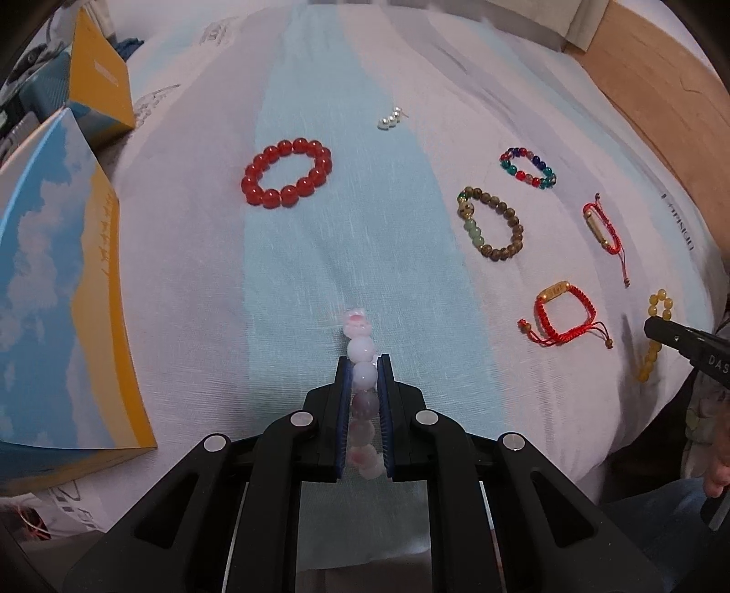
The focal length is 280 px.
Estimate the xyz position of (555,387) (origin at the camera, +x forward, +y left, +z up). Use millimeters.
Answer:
(152, -131, -59)

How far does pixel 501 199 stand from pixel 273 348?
213 mm

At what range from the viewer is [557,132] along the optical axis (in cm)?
31.3

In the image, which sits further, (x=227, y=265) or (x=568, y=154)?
(x=568, y=154)

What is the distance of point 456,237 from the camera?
0.616ft

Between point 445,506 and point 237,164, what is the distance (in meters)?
0.253

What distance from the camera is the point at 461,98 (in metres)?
0.301

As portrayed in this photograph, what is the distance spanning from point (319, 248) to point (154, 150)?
0.240 metres

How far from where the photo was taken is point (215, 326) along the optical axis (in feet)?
0.487

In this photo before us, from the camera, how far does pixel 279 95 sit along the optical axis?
26.3 cm

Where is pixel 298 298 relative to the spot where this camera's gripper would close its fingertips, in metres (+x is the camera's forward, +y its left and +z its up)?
(0.030, 0.038, 0.036)

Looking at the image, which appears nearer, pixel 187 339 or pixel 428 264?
pixel 187 339

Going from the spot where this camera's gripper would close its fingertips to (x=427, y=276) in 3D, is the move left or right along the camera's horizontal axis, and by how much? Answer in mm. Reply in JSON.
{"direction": "right", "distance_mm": 41}

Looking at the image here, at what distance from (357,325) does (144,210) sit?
0.674ft

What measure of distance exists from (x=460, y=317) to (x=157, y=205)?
0.248 meters

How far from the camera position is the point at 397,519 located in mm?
117

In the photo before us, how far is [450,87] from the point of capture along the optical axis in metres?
0.320

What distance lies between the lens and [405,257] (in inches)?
7.00

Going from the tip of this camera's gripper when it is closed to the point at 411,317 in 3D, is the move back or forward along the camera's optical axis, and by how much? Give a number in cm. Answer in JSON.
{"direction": "forward", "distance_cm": 3.2}

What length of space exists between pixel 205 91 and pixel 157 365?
388 mm

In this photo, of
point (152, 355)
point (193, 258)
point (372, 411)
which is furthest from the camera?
point (193, 258)

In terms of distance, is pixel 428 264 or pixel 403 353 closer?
pixel 403 353

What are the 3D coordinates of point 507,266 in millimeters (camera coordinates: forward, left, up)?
(183, -104, 24)

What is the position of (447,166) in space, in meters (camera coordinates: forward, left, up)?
(0.219, -0.074, 0.117)

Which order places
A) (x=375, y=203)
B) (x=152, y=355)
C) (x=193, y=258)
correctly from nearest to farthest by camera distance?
(x=152, y=355) < (x=193, y=258) < (x=375, y=203)

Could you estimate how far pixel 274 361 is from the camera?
0.145m

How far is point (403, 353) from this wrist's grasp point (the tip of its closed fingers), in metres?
0.033
